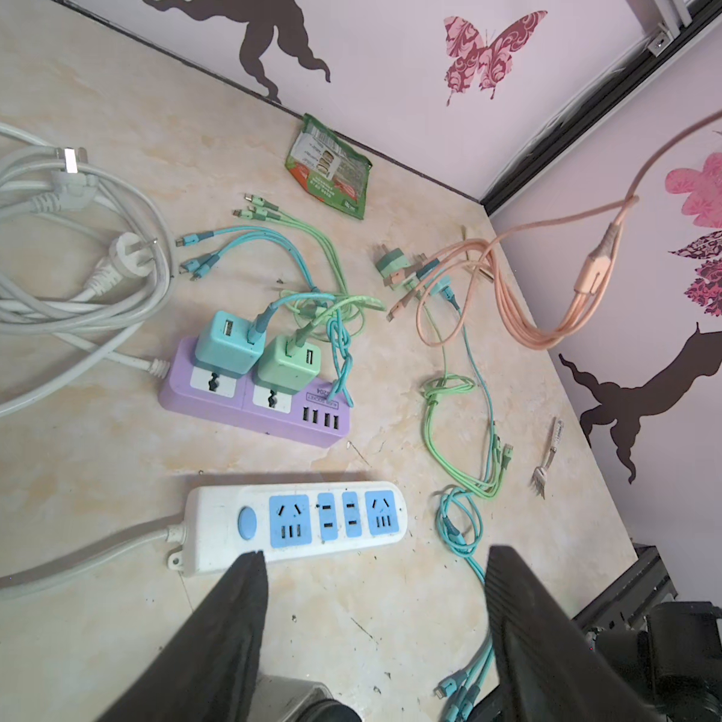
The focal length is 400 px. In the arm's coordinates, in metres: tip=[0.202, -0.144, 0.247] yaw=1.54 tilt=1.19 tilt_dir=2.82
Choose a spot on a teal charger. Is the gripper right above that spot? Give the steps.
Teal charger: at (228, 343)
Spot straight below the gripper: (148, 631)
Offset right in the picture ≈ -0.010 m, ignoring height (the point only appears right of the landing spot because of the viewpoint)
Offset up in the picture ≈ 0.156 m
Picture right, in the arm's axes = (cos(yaw), sin(yaw)) = (cos(1.54), sin(1.54)) = (0.031, 1.000)
Picture up, in the arm's axes = (-sin(yaw), cos(yaw)) = (-1.000, 0.031)
Move = offset right * picture right + offset up * picture up = -0.010 * (0.031, 1.000) + 0.156 * (-1.000, 0.031) = (-0.156, -0.005) m
New position = tip + move = (0.202, -0.144) + (-0.156, -0.005) = (0.046, -0.149) m
Length of the move = sqrt((-0.156)^2 + (-0.005)^2) = 0.156 m
Lined up (within 0.02 m)? 0.156 >= 0.02, so no
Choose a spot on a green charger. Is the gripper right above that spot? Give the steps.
Green charger: at (290, 363)
Spot straight below the gripper: (148, 631)
Offset right in the picture ≈ 0.038 m
Offset up in the picture ≈ 0.158 m
Picture right, in the arm's axes = (cos(yaw), sin(yaw)) = (cos(1.54), sin(1.54)) = (0.031, 1.000)
Picture up, in the arm's axes = (-sin(yaw), cos(yaw)) = (-1.000, 0.031)
Move = offset right * picture right + offset up * picture up = 0.038 * (0.031, 1.000) + 0.158 * (-1.000, 0.031) = (-0.157, 0.043) m
New position = tip + move = (0.202, -0.144) + (-0.157, 0.043) = (0.045, -0.101) m
Length of the move = sqrt((-0.157)^2 + 0.043^2) = 0.163 m
Lined up (within 0.02 m)? 0.163 >= 0.02, so no
